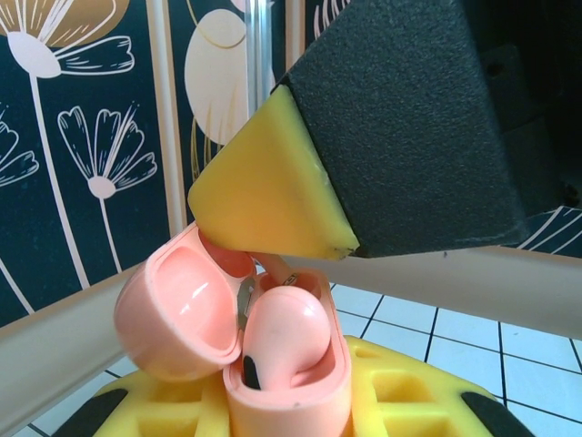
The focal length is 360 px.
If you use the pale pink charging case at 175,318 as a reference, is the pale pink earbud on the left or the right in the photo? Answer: right
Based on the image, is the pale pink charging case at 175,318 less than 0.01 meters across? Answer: no
